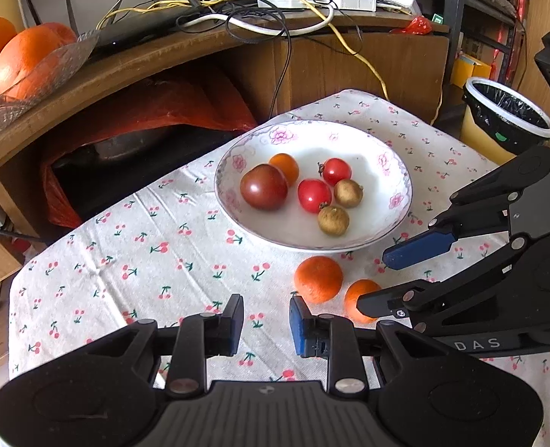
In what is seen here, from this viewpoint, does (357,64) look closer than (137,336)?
No

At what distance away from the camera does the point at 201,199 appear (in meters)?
0.272

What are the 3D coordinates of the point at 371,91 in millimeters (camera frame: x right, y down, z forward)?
(170, -232, 438)

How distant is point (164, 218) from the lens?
257 mm

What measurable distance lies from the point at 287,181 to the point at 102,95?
21.3 centimetres

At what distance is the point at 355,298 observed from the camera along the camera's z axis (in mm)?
181

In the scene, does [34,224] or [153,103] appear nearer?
[34,224]

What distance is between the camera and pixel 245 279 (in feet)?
0.714

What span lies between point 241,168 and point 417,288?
8.08 inches

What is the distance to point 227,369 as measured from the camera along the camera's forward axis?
0.169m

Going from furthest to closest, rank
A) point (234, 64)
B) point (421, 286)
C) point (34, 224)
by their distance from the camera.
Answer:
point (234, 64) > point (34, 224) > point (421, 286)

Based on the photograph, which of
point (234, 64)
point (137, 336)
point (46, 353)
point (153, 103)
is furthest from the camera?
point (234, 64)

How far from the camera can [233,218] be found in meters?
0.215

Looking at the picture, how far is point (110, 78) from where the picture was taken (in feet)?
0.708

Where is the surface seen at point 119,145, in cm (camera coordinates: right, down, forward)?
(-21.7, -11.3, 34.4)

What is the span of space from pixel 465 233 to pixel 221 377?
7.16 inches

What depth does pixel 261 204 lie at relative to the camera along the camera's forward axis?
23.7 cm

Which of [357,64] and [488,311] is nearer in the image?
[488,311]

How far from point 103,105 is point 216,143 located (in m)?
0.186

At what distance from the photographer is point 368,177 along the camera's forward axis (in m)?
0.277

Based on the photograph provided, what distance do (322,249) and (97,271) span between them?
0.645 feet

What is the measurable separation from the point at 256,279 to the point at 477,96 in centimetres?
60.5

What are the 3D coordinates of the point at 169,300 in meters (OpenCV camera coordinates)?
(-0.083, 0.060, 0.204)
